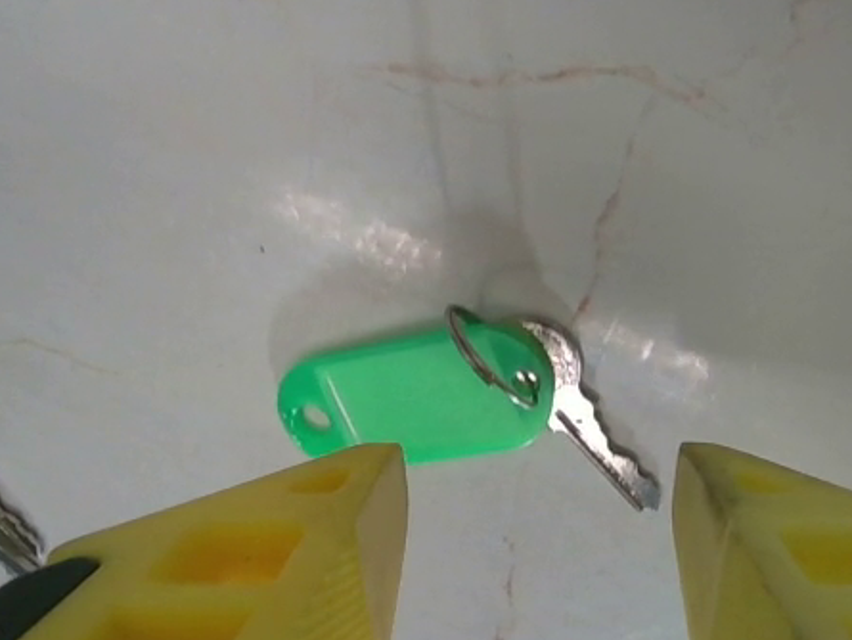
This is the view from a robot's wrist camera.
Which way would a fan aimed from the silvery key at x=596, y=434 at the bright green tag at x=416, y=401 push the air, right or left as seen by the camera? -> left
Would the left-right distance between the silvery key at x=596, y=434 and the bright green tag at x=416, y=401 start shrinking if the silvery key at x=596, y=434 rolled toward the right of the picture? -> no
